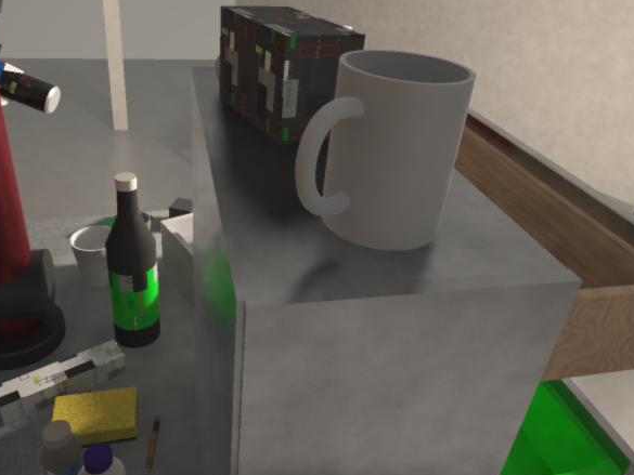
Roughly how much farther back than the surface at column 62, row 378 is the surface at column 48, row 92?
Around 5.5 inches

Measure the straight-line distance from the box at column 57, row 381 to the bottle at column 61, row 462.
Around 6.9 inches

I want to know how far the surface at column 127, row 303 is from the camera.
Around 32.9 inches

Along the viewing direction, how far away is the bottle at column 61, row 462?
Around 24.2 inches

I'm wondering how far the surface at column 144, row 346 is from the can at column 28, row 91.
Around 19.4 inches

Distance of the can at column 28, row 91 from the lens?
Around 35.5 inches

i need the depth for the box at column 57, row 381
Around 30.1 inches

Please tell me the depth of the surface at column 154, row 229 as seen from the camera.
Around 47.3 inches

